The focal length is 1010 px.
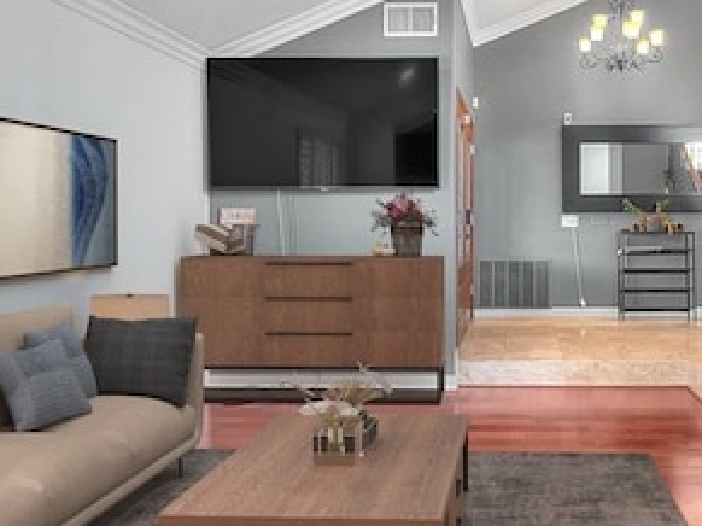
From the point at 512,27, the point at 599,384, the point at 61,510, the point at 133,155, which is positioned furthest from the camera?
the point at 512,27

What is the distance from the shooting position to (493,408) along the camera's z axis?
6743 mm

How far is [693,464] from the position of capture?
5.16 meters

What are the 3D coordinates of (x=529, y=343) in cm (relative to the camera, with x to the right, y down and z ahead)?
(149, 67, 837)

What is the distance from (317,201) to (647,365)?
8.99ft

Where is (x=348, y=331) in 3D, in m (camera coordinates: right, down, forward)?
(-0.01, 0.46, 6.98)

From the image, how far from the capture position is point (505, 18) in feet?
32.9

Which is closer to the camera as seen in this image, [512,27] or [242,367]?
[242,367]

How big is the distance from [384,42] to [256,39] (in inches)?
36.8

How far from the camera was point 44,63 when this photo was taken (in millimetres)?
5093

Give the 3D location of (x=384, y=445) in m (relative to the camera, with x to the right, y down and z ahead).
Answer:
(0.14, 0.69, 3.92)

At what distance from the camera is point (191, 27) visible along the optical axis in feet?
22.1

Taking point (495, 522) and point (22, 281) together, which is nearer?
point (495, 522)

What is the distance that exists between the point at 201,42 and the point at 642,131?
16.2 feet

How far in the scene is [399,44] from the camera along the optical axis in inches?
289

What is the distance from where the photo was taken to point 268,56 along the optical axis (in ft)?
24.5

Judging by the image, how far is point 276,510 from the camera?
3.08m

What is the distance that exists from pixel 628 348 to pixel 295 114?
3229 millimetres

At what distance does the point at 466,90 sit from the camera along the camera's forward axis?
9222mm

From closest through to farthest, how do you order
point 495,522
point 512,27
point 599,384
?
point 495,522
point 599,384
point 512,27

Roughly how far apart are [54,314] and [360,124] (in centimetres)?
313

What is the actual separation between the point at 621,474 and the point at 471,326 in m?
4.60

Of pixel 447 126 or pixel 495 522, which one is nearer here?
pixel 495 522
